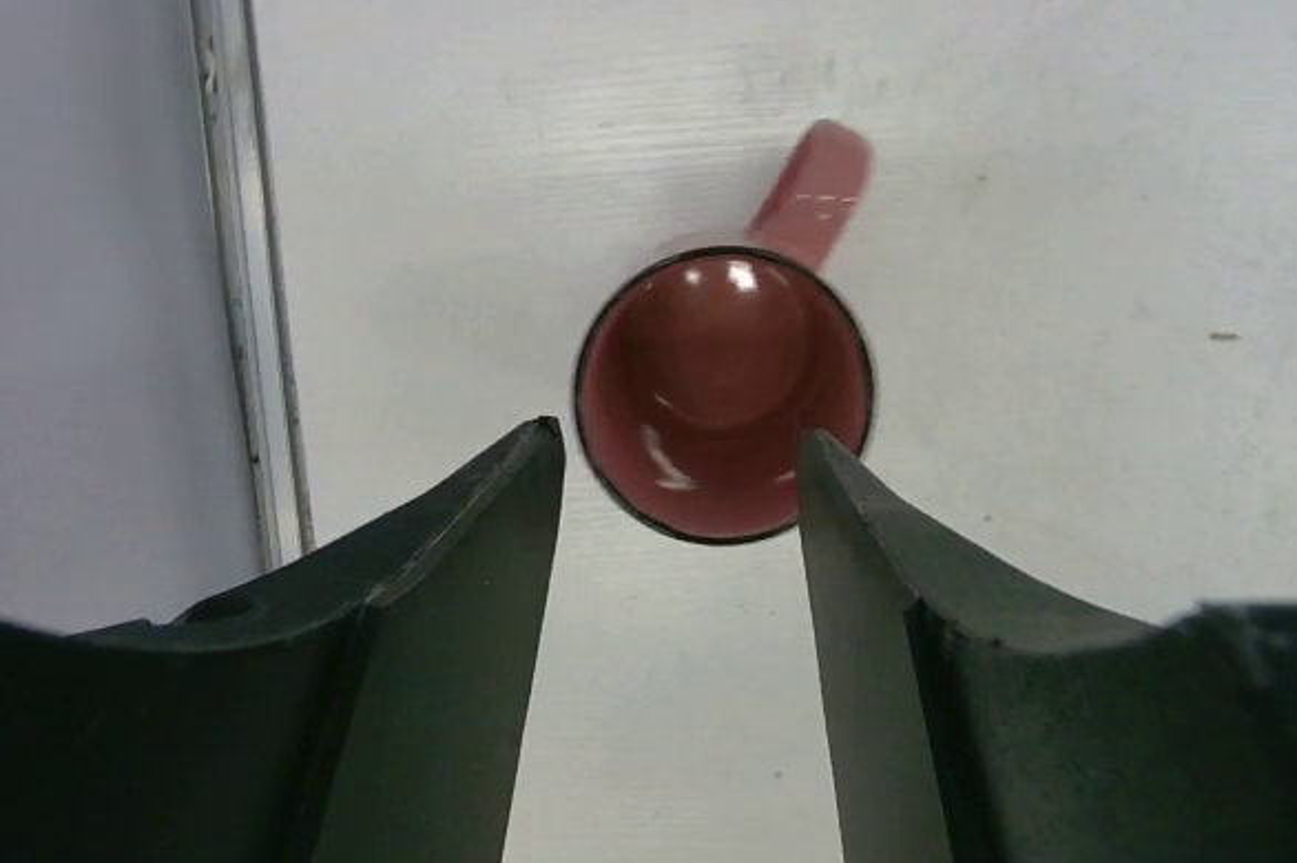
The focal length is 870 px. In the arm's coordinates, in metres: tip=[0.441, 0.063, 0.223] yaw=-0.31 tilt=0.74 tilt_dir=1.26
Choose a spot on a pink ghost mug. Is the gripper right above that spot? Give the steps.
Pink ghost mug: at (724, 352)
Going straight down, the gripper lands at: (690, 351)
Offset right in the picture ≈ 0.011 m
Offset up in the picture ≈ -0.001 m
Picture right, in the arm's axes = (cos(yaw), sin(yaw)) = (cos(-0.31), sin(-0.31)) = (0.952, -0.305)
Picture up, in the arm's axes = (-sin(yaw), cos(yaw)) = (0.305, 0.952)
Move = offset right × picture right + offset up × picture up = 0.011 × (0.952, -0.305) + (-0.001) × (0.305, 0.952) = (0.010, -0.004) m
Goal = tip + move = (0.441, 0.063) + (0.010, -0.004) = (0.451, 0.059) m
Distance to move = √(0.010² + (-0.004)²) = 0.011 m
Lined up (within 0.02 m)? 0.011 < 0.02, so yes
